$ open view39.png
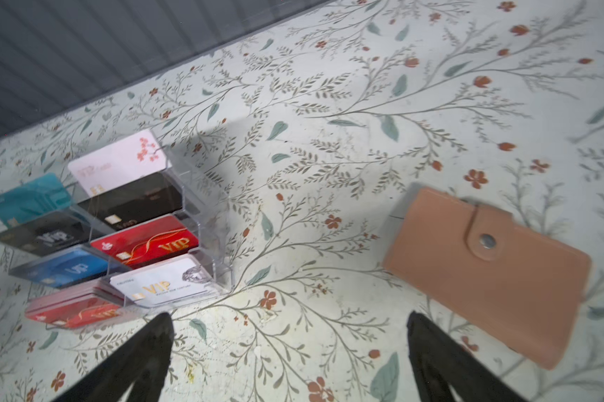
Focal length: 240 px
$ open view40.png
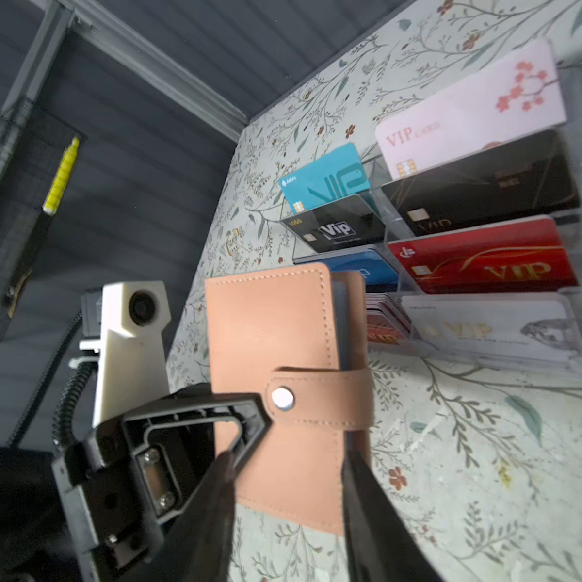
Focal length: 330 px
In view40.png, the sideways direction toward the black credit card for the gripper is right.
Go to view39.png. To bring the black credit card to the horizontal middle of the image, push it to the right.
